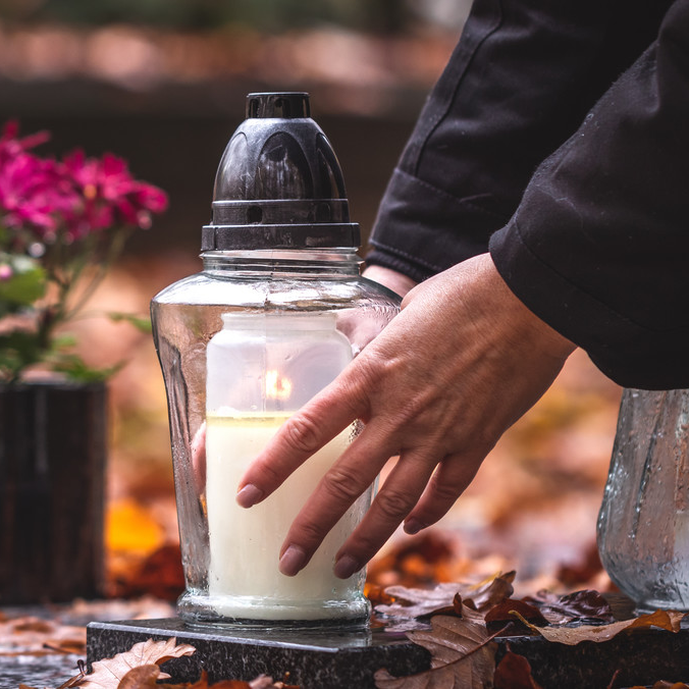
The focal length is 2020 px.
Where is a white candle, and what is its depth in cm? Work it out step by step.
Position in the image: (268, 528)
Endpoints: (236, 413), (293, 618)
Size in the image = √((293 - 236)² + (618 - 413)²) = 213 px
Actual size ≈ 9.3 cm
Distance from the camera = focal length × actual size / size in the image = 2020 × 9.3 / 213 = 88.2 cm
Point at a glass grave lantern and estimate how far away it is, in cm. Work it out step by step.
Position in the image: (265, 369)
Endpoints: (250, 626), (279, 93)
Size in the image = √((279 - 250)² + (626 - 93)²) = 534 px
Actual size ≈ 23.4 cm
Distance from the camera = focal length × actual size / size in the image = 2020 × 23.4 / 534 = 88.5 cm
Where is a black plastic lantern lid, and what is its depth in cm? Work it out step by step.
Position in the image: (279, 182)
Endpoints: (274, 93), (282, 248)
Size in the image = √((282 - 274)² + (248 - 93)²) = 155 px
Actual size ≈ 6.8 cm
Distance from the camera = focal length × actual size / size in the image = 2020 × 6.8 / 155 = 88.6 cm
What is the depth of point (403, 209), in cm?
106.2
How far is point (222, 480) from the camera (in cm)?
88.2
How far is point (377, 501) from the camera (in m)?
0.861
